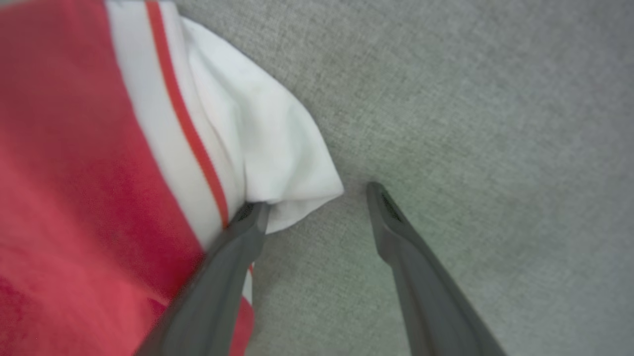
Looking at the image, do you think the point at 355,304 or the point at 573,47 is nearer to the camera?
the point at 573,47

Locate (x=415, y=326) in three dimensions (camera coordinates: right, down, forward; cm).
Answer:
(2.7, 4.1, 6.4)

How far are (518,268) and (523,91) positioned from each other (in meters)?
0.078

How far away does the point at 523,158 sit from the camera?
0.086 m

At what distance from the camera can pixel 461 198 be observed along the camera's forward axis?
0.093 metres

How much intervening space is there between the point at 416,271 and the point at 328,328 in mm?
71

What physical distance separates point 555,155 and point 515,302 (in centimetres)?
7.5

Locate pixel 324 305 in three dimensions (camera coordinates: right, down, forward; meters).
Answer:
(0.004, 0.061, 0.112)

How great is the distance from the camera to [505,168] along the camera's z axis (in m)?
0.087

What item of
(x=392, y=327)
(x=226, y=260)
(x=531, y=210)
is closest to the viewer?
(x=226, y=260)

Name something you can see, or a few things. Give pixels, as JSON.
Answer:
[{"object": "garment", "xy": [75, 163]}]

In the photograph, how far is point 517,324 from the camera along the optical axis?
119mm

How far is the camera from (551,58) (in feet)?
0.246

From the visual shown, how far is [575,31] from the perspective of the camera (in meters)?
0.072

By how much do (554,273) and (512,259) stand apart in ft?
0.090

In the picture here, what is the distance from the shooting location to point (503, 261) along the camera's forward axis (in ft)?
0.340

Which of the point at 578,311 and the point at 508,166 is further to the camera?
the point at 578,311

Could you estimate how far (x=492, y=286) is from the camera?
109mm
